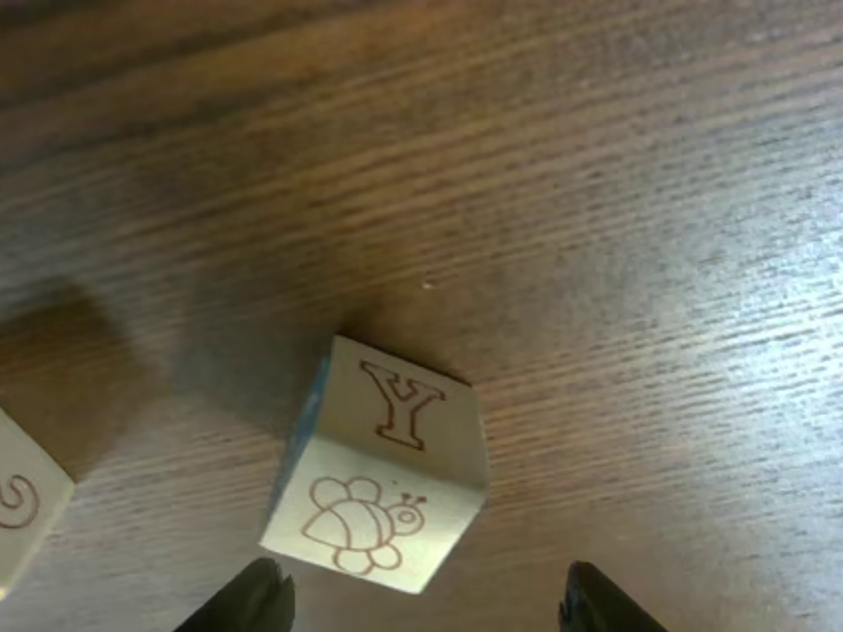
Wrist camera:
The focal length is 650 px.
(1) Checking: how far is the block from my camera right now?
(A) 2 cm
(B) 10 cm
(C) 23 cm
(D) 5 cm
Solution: B
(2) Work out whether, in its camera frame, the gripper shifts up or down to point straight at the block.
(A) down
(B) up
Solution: B
